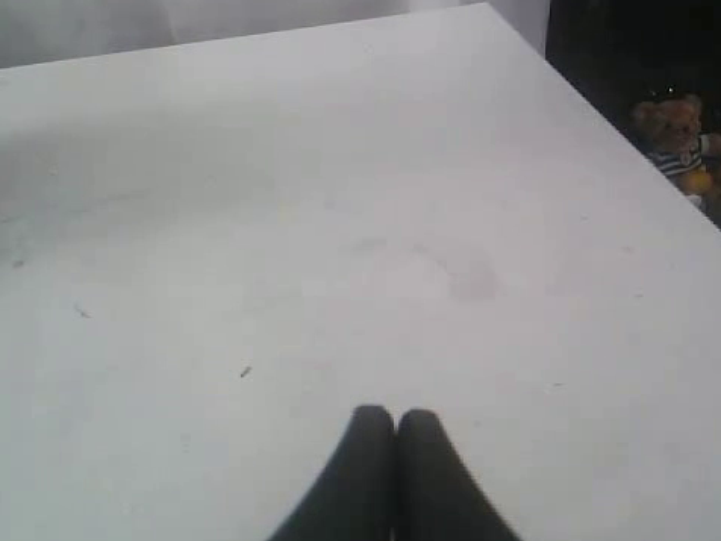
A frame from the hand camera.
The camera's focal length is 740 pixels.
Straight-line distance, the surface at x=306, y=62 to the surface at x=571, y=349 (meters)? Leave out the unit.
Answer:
0.390
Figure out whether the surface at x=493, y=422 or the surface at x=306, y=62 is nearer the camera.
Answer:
surface at x=493, y=422
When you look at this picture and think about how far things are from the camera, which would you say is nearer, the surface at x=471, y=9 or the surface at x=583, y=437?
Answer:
surface at x=583, y=437
